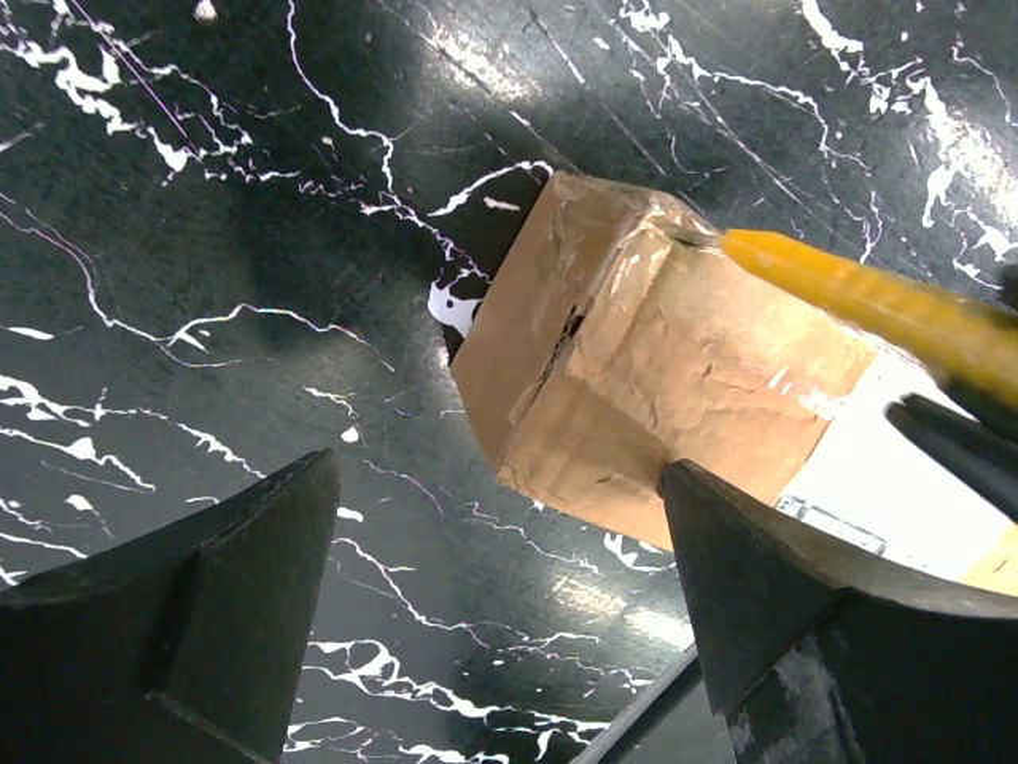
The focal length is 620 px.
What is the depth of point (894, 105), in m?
0.198
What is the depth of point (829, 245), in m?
0.216
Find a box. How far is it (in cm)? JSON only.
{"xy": [624, 350], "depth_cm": 13.1}
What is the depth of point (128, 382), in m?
0.189
